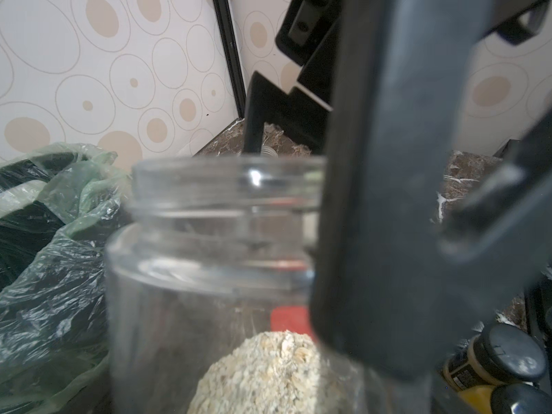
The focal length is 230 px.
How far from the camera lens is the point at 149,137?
0.583 meters

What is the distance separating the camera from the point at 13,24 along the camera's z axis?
1.133 feet

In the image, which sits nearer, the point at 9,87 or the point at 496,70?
the point at 9,87

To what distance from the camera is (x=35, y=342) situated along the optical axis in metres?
0.118

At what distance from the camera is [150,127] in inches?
22.78

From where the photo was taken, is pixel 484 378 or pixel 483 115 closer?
pixel 484 378

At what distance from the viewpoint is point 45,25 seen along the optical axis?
37.4 cm

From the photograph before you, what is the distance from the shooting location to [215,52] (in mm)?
686

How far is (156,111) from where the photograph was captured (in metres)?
0.581

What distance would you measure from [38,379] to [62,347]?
0.031m

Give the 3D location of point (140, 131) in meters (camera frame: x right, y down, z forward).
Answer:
(-0.336, -0.174, 0.561)

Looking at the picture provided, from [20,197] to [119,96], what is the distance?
35.1 centimetres

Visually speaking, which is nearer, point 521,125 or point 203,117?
point 521,125

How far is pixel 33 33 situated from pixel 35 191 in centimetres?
31.3

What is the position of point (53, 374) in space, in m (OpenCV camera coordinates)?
(-0.133, 0.093, 0.133)

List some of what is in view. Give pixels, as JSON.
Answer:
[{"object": "uncapped jar", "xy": [212, 221]}]

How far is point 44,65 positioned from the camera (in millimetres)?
386

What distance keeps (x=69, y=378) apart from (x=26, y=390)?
0.022 metres
